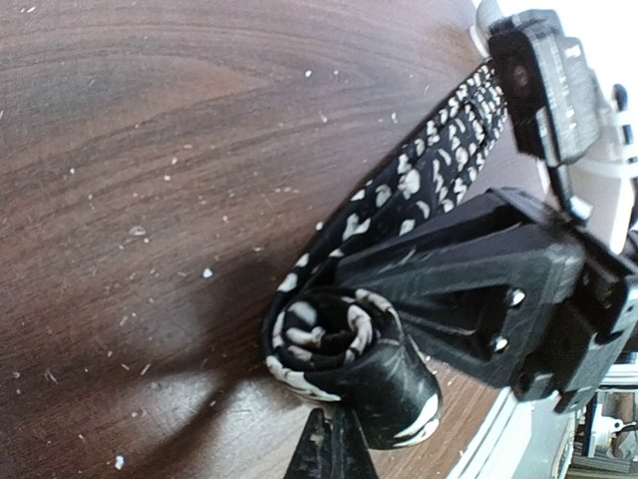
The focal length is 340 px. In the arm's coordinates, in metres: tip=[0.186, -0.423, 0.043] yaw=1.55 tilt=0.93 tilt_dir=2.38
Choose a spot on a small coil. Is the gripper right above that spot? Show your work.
Small coil: pixel (334, 344)
Going straight down, the gripper lands at: (272, 398)
Error right in the picture ≈ -0.003 m
Error up in the picture ≈ 0.025 m
Picture right, in the arm's axes = (cos(yaw), sin(yaw)) = (cos(1.55), sin(1.55)) = (0.021, 1.000)
Picture up, in the arm's axes = (-sin(yaw), cos(yaw)) = (-1.000, 0.021)
Move = error right × picture right + error up × picture up = -0.003 × (0.021, 1.000) + 0.025 × (-1.000, 0.021) = (-0.025, -0.002) m
Goal = tip + move = (0.186, -0.423) + (-0.025, -0.002) = (0.161, -0.425) m
Distance to move = √((-0.025)² + (-0.002)²) = 0.025 m
Lined up (within 0.02 m)? 0.025 ≥ 0.02, so no
